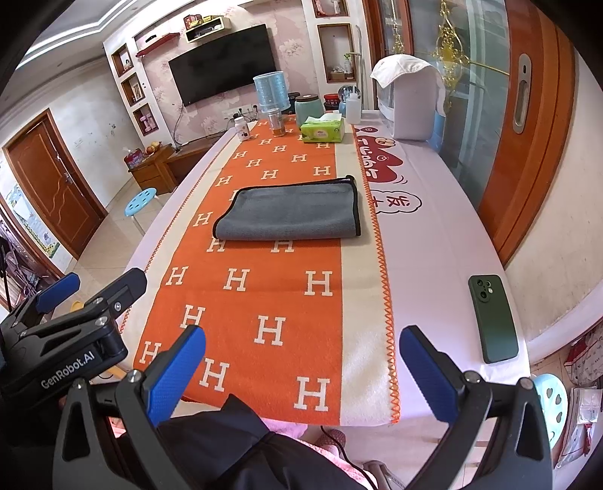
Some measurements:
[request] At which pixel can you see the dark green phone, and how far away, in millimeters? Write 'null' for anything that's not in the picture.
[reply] (492,318), 260 mm
